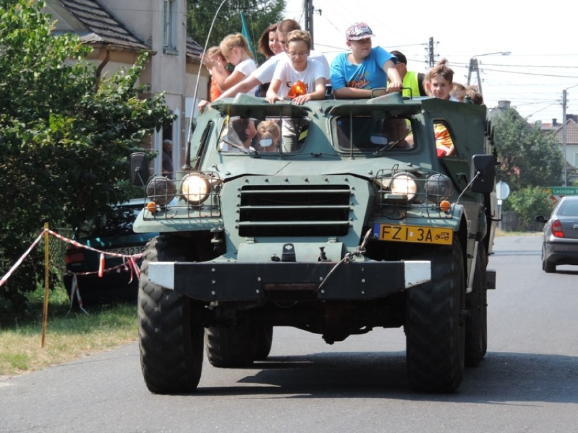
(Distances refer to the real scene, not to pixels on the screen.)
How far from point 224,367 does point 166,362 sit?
2.18 meters

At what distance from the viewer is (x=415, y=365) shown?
8211 millimetres

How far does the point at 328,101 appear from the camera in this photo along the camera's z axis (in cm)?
970

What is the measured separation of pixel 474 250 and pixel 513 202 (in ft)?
225

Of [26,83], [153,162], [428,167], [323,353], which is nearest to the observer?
[428,167]

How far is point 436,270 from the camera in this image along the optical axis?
810 cm

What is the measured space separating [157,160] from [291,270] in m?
22.8

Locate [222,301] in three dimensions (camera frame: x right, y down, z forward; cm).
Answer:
(-44, 56, 821)

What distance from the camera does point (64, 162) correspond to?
15336mm

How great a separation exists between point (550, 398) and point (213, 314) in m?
2.36

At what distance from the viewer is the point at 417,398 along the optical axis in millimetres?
8211

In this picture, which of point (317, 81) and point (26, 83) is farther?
point (26, 83)

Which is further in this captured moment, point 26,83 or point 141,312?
point 26,83

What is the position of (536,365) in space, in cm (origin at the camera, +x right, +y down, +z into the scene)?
(206, 124, 1038)

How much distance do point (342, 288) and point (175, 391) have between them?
4.81ft

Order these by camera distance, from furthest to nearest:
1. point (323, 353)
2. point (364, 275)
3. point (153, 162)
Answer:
1. point (153, 162)
2. point (323, 353)
3. point (364, 275)

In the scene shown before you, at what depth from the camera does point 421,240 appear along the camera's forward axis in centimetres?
809

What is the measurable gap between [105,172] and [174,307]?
26.3 ft

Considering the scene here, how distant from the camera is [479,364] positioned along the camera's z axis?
35.0 feet

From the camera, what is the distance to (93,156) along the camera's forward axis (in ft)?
52.0

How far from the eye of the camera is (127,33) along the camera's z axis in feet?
99.8

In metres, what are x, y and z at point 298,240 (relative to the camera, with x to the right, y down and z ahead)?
(0.07, 0.16, 8.27)

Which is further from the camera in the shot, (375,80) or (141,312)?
(375,80)
